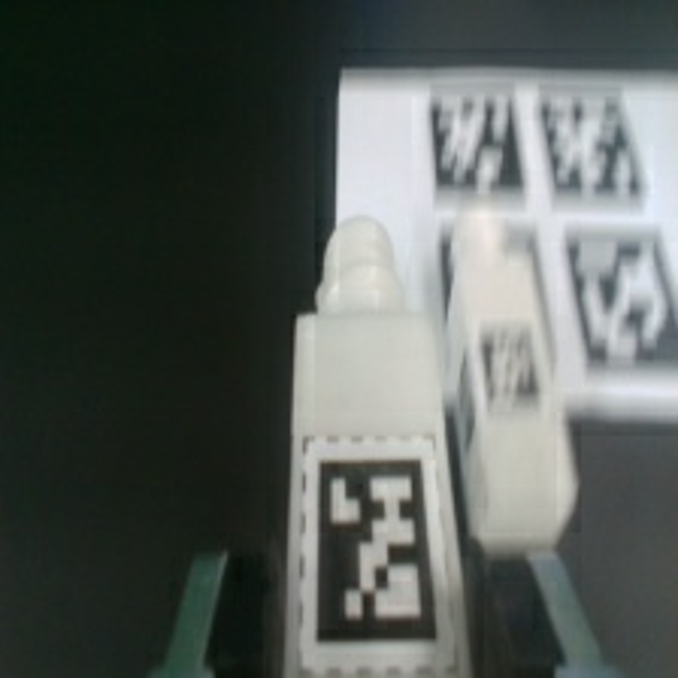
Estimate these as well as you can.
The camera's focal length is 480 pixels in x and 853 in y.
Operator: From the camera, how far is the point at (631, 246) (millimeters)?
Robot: 236 millimeters
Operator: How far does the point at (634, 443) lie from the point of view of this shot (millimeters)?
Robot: 200 millimeters
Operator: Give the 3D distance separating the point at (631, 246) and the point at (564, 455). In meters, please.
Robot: 0.107 meters
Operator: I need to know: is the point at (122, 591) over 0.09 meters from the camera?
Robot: Yep
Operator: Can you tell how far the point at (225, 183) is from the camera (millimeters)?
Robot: 255 millimeters
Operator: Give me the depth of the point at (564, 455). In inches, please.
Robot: 6.5 inches
